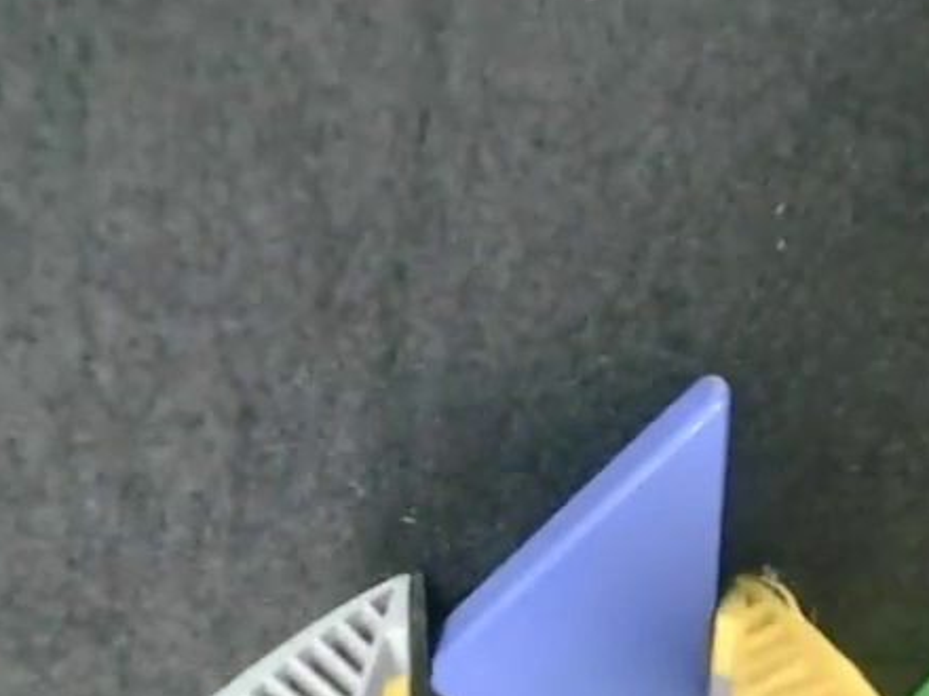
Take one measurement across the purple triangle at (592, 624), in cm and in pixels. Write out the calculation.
True span ≈ 3.0 cm
Endpoints: (451, 613), (706, 634)
Span in pixels = √((706 - 451)² + (634 - 613)²) = 256 px
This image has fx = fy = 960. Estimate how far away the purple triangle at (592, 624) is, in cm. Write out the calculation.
Depth = focal length · true span / span in pixels = 960 · 3.0 / 256 = 11.2 cm
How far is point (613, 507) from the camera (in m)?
0.107
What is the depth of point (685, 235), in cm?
10.0
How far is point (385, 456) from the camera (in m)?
0.108
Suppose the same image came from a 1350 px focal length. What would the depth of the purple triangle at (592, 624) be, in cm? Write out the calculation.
Depth = focal length · true span / span in pixels = 1350 · 3.0 / 256 = 15.8 cm
